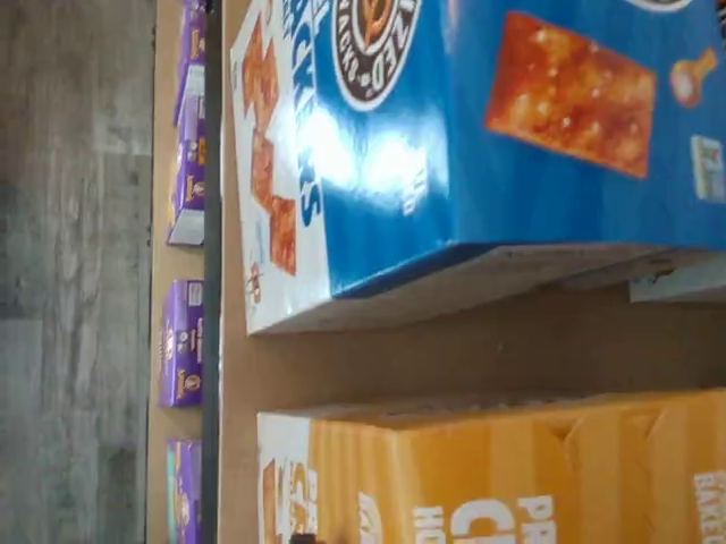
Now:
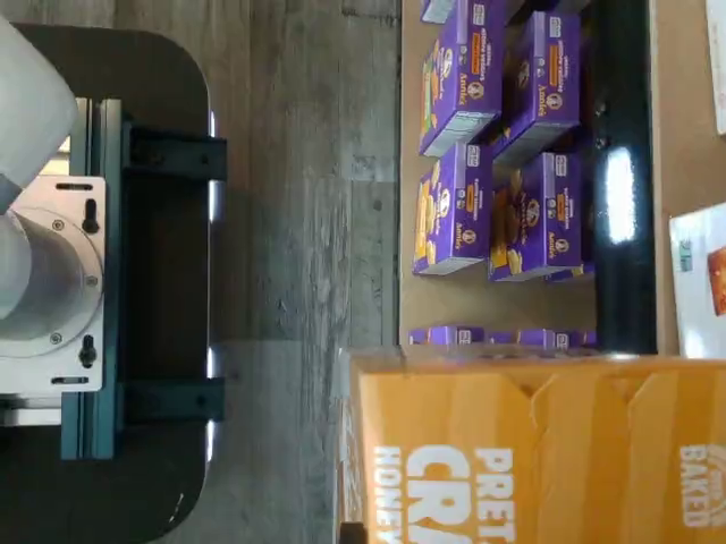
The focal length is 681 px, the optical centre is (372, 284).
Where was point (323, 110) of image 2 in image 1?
[73, 78]
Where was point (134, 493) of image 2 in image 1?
out of view
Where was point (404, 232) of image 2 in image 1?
[157, 202]
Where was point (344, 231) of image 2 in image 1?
[95, 204]
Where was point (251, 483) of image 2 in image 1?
out of view
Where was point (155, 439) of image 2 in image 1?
out of view
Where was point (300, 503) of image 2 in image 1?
[38, 497]
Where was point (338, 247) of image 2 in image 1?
[88, 220]
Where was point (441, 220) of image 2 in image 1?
[178, 176]
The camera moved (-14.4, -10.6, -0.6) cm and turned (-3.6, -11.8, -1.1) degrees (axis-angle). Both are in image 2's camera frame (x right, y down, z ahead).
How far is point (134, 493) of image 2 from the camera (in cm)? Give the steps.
Same point in image 1: out of view, so can't triangulate
Estimated depth ≈ 65.8 cm
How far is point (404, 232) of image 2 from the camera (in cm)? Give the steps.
Same point in image 1: (157, 202)
Lens distortion: small
Corrected for the turn = (157, 202) rotated by (3.6, 11.8, 1.1) degrees = (304, 160)
Disparity in x = 304 - 404 = -100 px
Pixels from centre = 304 - 372 = -68 px
Depth = (focal length * move right - pixels from centre * move ahead) / disparity = (681 * (-14.4) - (-68) * (-0.6)) / (-100) = (-9806.4 - 40.8) / (-100) = -9847.2 / (-100) = 98.5 cm
